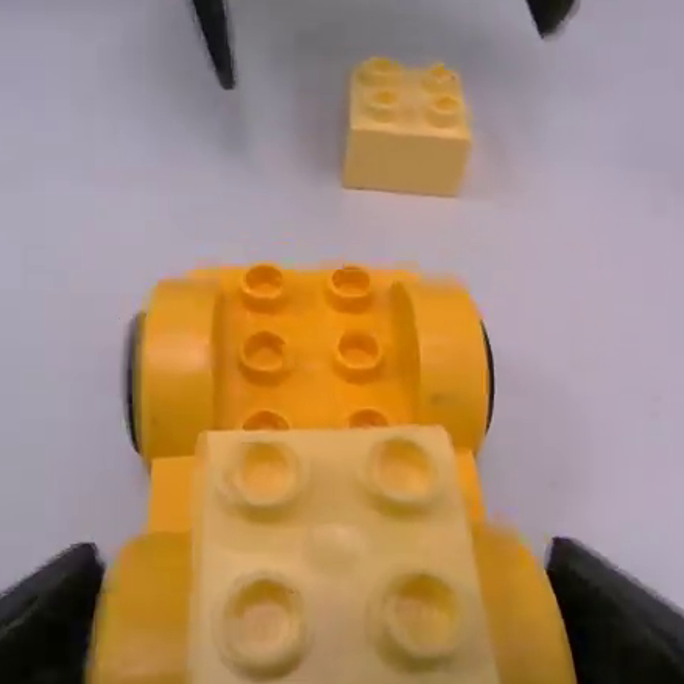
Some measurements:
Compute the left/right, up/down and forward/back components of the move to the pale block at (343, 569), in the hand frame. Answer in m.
0.002 to the right, then 0.022 up, then 0.020 back

